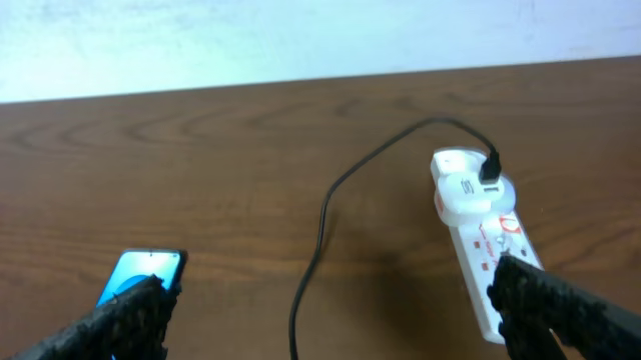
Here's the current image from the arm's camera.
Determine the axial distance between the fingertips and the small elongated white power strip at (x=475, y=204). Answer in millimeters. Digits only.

192

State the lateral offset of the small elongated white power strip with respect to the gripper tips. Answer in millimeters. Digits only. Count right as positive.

+145

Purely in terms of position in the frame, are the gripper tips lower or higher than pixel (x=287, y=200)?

lower

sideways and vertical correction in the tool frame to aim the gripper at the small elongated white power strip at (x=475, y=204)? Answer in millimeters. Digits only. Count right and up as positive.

[+145, -75]

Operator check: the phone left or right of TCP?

left

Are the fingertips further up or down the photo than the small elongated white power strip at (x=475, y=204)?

down

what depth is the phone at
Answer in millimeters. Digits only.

345

